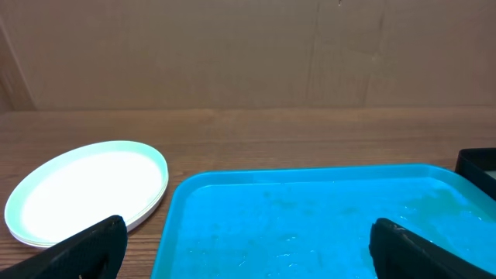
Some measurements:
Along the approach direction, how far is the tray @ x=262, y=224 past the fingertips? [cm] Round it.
16
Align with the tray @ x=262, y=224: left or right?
right
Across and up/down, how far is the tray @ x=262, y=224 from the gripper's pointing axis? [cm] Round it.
right: 2 / down: 15
